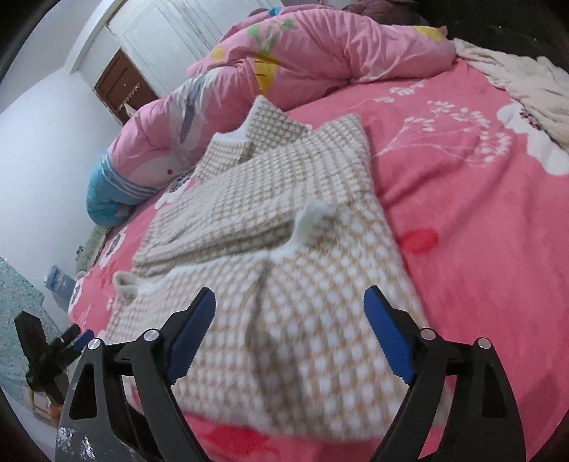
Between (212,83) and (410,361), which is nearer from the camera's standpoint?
(410,361)

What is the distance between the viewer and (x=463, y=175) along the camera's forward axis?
0.538ft

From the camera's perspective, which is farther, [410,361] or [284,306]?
[284,306]

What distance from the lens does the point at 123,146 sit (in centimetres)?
54.3

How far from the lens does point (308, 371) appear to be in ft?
0.384

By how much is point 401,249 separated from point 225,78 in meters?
0.588

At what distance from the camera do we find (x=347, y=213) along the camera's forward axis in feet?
0.563

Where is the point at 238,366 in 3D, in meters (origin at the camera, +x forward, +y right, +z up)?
(0.134, -0.037, -0.096)

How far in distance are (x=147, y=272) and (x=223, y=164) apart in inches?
9.35

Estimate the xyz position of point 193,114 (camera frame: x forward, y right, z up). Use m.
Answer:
(0.542, -0.285, 0.348)

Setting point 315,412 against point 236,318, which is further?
point 236,318

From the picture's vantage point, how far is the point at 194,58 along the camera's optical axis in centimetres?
145.9

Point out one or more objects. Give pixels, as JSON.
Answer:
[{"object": "white wardrobe", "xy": [170, 36]}, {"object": "cream blanket", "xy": [526, 85]}]

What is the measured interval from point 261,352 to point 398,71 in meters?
0.557

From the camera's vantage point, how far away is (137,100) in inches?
67.05

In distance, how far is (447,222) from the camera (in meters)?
0.150

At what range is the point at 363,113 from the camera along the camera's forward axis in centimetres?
32.4

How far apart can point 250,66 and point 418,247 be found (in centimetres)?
55.4
